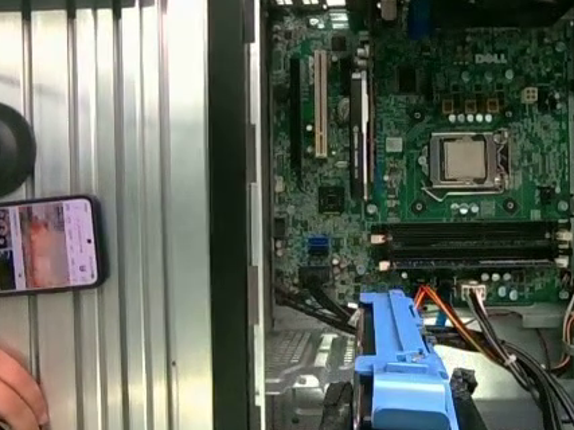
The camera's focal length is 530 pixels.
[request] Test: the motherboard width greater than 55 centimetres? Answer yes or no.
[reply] No.
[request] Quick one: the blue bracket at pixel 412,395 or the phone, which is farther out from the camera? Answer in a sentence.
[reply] Between the phone and the blue bracket at pixel 412,395, the more distant from the lens is the phone.
